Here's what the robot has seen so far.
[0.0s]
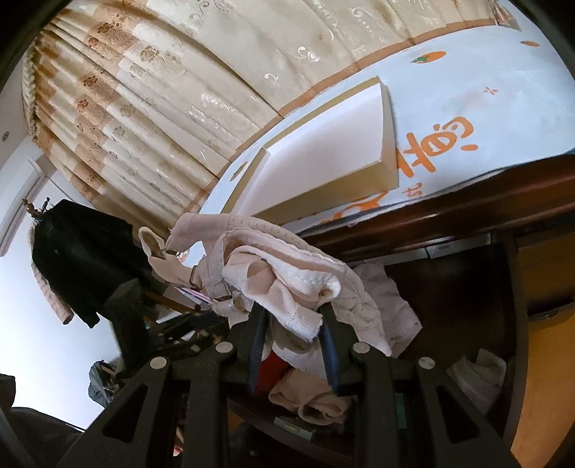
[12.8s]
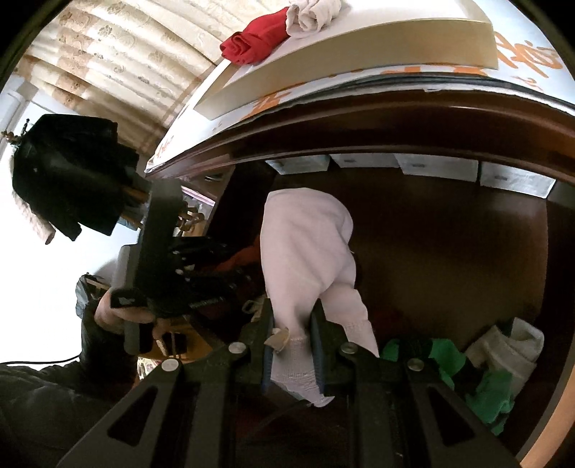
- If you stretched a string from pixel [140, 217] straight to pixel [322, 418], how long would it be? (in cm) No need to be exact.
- About 152 cm, straight-line.
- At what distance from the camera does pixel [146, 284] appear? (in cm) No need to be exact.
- Looks like 16 cm.
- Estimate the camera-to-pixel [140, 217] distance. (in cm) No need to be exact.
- The camera is 121 cm from pixel [140, 217].
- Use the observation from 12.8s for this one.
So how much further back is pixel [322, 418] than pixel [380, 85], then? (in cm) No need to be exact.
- By about 3 cm.
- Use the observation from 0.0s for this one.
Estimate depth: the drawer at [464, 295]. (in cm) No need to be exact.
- About 20 cm from the camera.
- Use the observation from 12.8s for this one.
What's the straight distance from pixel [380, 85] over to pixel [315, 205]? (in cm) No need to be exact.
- Looks like 8 cm.
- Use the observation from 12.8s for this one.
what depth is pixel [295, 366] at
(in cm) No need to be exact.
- Close to 9 cm.
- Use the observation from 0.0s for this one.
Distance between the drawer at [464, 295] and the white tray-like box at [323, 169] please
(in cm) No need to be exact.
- About 24 cm, straight-line.
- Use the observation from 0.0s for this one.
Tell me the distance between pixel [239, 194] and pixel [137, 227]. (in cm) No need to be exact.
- About 149 cm.
